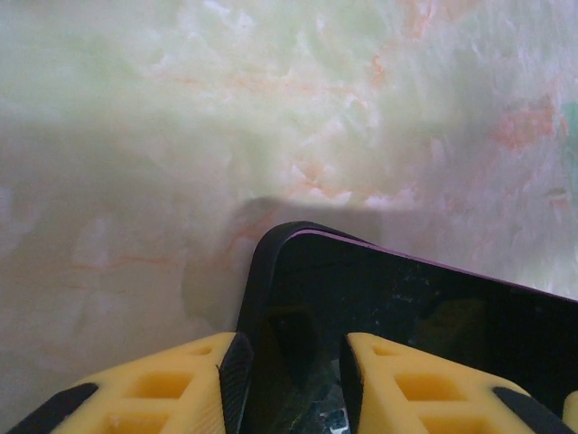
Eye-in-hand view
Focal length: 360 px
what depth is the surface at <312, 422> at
Roughly 11.6 centimetres.
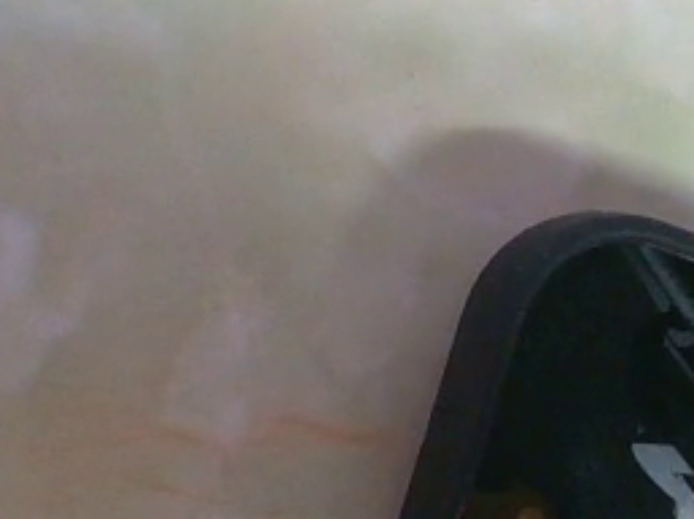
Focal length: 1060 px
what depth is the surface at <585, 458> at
Roughly 9.2 centimetres.
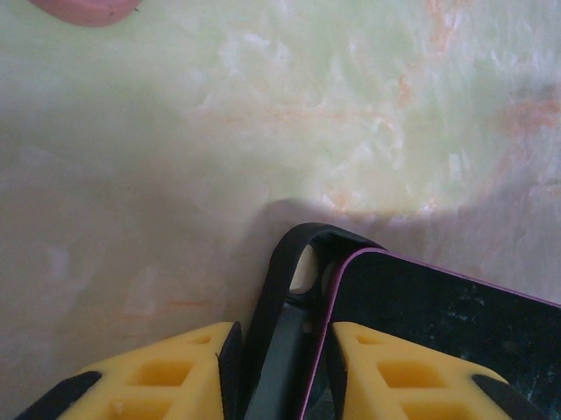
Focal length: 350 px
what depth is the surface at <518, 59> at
Roughly 23.7 centimetres.
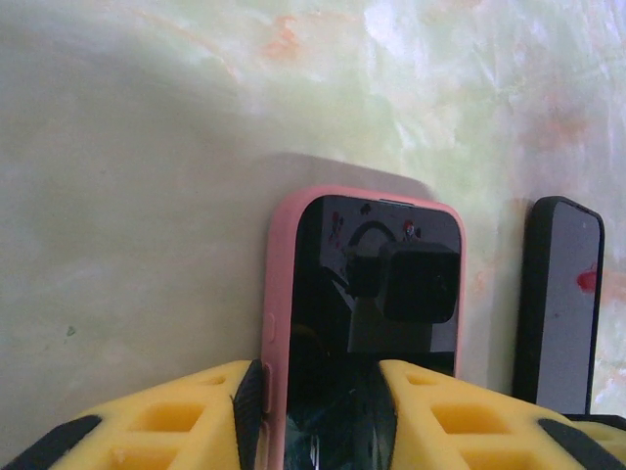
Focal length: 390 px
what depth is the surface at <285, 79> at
Roughly 10.2 centimetres.
